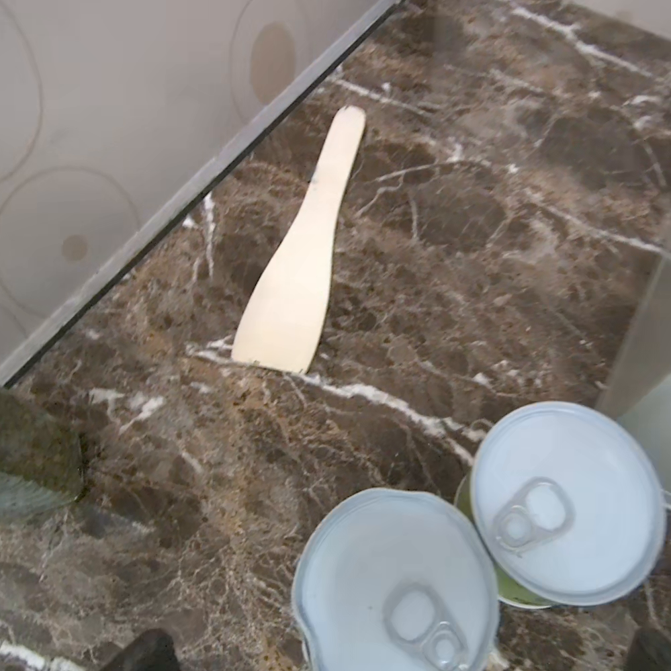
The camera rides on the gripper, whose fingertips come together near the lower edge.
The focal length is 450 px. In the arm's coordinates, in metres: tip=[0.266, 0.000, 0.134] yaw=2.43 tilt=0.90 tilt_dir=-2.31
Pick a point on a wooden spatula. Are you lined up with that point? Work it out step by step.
Wooden spatula: at (279, 332)
Going straight down, the gripper lands at: (387, 646)
Error right in the picture ≈ -0.064 m
Error up in the picture ≈ 0.156 m
Picture right, in the arm's axes = (cos(yaw), sin(yaw)) = (cos(2.43), sin(2.43)) = (-0.757, 0.653)
Picture up, in the arm's axes = (-sin(yaw), cos(yaw)) = (-0.653, -0.757)
Move = error right · picture right + error up · picture up = -0.064 · (-0.757, 0.653) + 0.156 · (-0.653, -0.757) = (-0.053, -0.160) m
New position = tip + move = (0.266, 0.000) + (-0.053, -0.160) = (0.213, -0.160) m
Length of the move = √((-0.053)² + (-0.160)²) = 0.169 m
Lined up (within 0.02 m)? 0.169 ≥ 0.02, so no
